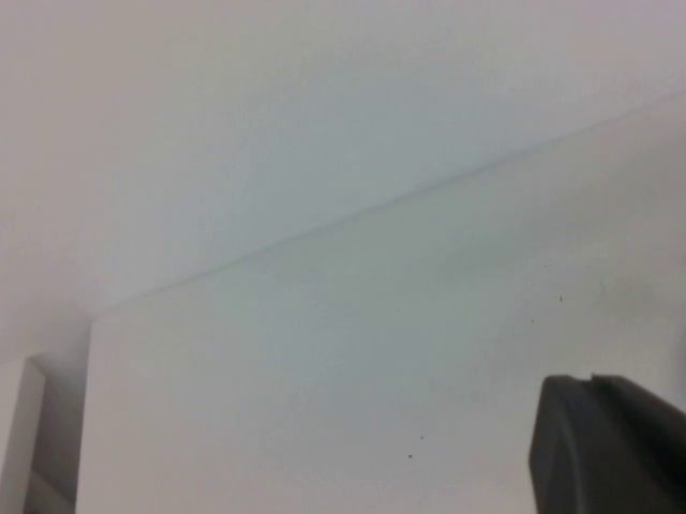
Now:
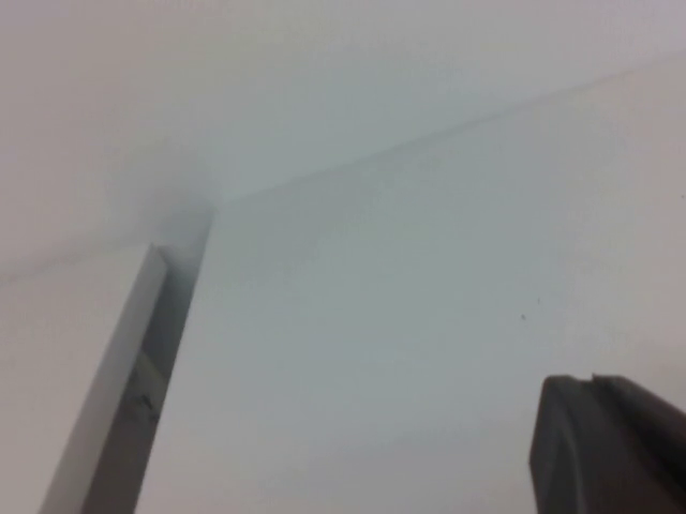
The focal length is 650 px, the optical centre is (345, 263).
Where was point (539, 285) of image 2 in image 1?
[424, 424]
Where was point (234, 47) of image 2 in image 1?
[99, 170]
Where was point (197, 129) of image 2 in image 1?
[63, 246]
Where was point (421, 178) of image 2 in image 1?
[302, 290]
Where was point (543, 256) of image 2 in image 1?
[424, 390]
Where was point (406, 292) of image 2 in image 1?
[303, 431]
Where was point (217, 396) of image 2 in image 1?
out of view
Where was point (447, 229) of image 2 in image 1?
[334, 355]
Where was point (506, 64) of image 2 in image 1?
[370, 173]
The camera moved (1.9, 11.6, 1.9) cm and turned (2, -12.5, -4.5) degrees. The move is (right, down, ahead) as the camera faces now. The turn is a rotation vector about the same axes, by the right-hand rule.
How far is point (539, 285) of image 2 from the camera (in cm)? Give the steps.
Match in image 1: (424, 424)
Lens distortion: small
With the camera's turn undone = (424, 424) rotated by (-2, 12.5, 4.5) degrees = (561, 469)
Shift in y = 469 - 285 = 184 px
Pixels from centre = 469 - 263 = 206 px
Depth = (focal length × move down - pixels from centre × move ahead) / shift = (650 × 11.6 - 206 × 1.9) / 184 = (7540 - 391.4) / 184 = 7148.6 / 184 = 38.9 cm
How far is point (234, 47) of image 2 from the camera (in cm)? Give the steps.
Match in image 1: (99, 170)
Lens distortion: small
With the camera's turn undone = (99, 170) rotated by (-2, 12.5, 4.5) degrees = (258, 185)
Shift in y = 185 - 47 = 138 px
Pixels from centre = 185 - 263 = -78 px
Depth = (focal length × move down - pixels from centre × move ahead) / shift = (650 × 11.6 - (-78) × 1.9) / 138 = (7540 - (-148.2)) / 138 = 7688.2 / 138 = 55.7 cm
